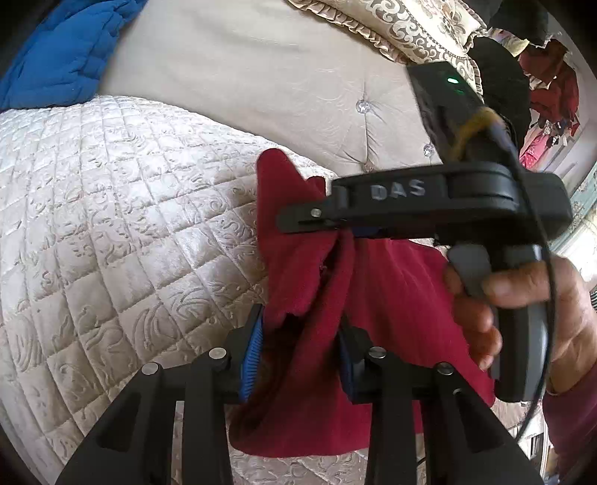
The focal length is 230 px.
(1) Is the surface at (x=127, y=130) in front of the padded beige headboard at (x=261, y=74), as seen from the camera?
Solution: Yep.
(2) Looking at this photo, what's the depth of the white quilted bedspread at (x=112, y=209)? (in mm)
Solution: 134 mm.
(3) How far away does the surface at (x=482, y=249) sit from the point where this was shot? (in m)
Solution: 0.093 m.
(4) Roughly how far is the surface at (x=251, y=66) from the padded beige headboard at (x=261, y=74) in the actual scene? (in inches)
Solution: 0.9 in.
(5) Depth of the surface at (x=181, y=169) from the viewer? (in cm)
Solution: 19.9 cm.
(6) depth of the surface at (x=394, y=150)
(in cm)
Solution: 36.3 cm.
